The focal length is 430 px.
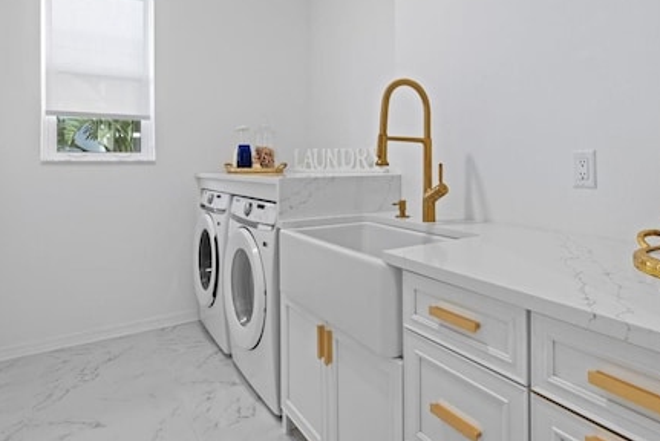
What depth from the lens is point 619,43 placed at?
1177mm

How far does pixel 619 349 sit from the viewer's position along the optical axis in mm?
632

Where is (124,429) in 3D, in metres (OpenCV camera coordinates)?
(-0.83, 0.84, 1.94)

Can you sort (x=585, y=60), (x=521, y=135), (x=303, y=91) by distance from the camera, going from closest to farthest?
(x=585, y=60) < (x=521, y=135) < (x=303, y=91)

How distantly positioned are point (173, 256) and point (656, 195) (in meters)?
2.74

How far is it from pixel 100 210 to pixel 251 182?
132 cm

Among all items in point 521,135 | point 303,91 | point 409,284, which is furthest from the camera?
point 303,91

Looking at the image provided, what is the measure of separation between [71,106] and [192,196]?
2.90 ft

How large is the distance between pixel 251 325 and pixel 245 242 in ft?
1.18

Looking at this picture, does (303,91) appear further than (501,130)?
Yes

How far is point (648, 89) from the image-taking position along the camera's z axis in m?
1.12

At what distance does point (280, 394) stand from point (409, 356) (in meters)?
0.97

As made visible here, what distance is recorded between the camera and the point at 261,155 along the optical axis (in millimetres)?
2618

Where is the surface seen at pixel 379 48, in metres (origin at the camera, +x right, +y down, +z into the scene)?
(0.31, -1.07, 2.58)

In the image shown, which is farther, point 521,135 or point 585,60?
point 521,135

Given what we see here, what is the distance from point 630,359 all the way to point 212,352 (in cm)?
237

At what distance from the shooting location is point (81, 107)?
8.94ft

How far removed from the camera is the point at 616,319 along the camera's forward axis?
0.62 m

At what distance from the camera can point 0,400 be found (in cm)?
222

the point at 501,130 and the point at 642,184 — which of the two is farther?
the point at 501,130

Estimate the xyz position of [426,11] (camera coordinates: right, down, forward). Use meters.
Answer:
(0.45, -0.96, 1.88)

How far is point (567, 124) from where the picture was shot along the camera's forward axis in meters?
1.35

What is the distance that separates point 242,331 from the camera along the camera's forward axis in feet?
6.85
